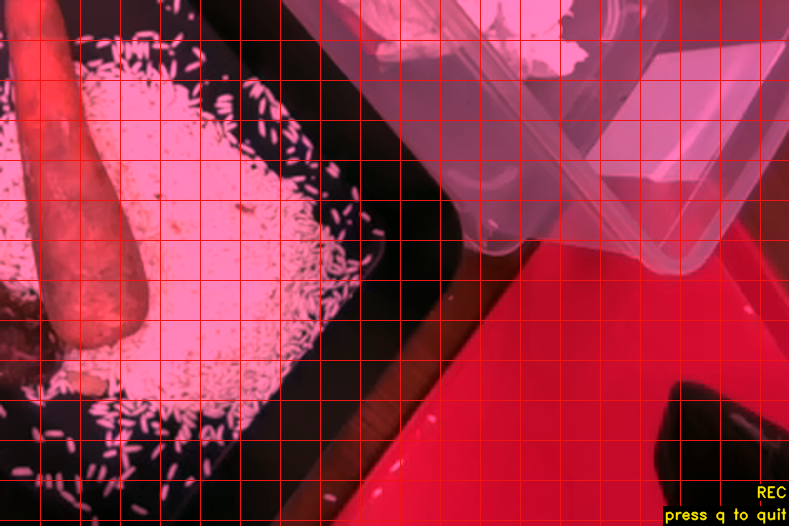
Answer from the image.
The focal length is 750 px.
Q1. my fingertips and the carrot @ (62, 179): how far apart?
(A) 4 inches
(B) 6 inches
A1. B

